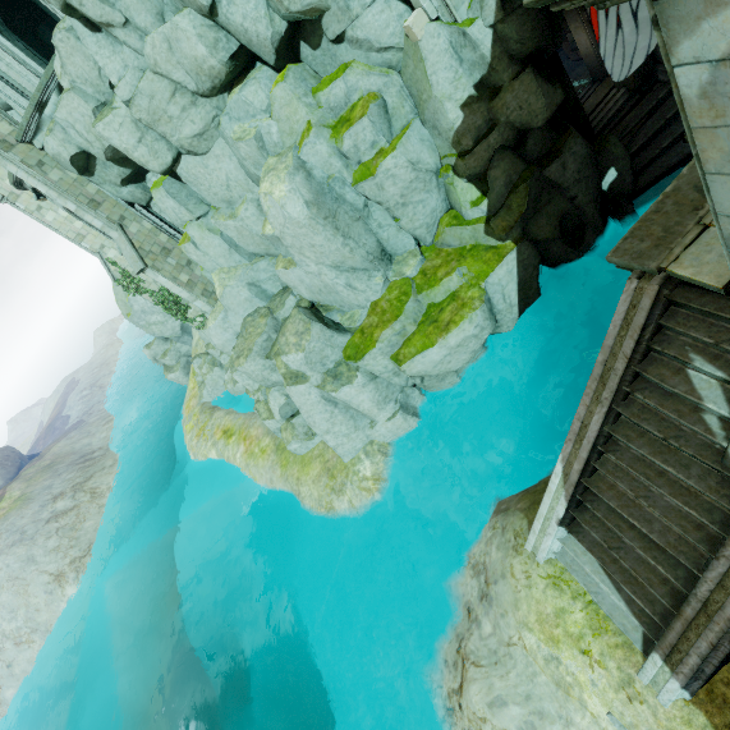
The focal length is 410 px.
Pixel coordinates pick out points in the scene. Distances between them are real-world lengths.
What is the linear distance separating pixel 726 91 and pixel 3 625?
43.6 metres

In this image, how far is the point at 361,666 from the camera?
1221 cm

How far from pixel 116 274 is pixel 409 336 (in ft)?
64.8

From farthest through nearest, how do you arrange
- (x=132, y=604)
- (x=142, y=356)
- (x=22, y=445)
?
(x=22, y=445) > (x=142, y=356) > (x=132, y=604)

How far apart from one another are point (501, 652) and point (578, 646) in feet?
6.88

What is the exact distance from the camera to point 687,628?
6.19 meters

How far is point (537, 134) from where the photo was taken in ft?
37.9

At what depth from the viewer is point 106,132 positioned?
44.4 feet

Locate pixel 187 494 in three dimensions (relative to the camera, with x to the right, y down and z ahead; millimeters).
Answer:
(-11608, 8340, 26584)

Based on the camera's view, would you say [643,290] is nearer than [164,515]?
Yes

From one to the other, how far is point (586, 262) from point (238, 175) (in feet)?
41.5

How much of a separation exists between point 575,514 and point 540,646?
9.38ft

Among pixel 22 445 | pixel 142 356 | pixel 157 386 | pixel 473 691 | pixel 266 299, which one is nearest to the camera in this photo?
pixel 473 691

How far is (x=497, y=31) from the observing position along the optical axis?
32.3ft

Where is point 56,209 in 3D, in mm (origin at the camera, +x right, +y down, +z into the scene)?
(-16616, -8438, 21237)

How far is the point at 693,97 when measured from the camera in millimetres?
2377

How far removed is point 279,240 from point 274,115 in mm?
3837

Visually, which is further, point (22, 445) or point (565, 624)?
point (22, 445)

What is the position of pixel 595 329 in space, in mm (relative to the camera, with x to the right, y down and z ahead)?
(6876, -1106, 12456)

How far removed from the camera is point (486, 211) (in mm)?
12090

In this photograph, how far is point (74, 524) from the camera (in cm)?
3294

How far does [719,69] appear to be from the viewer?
7.06ft
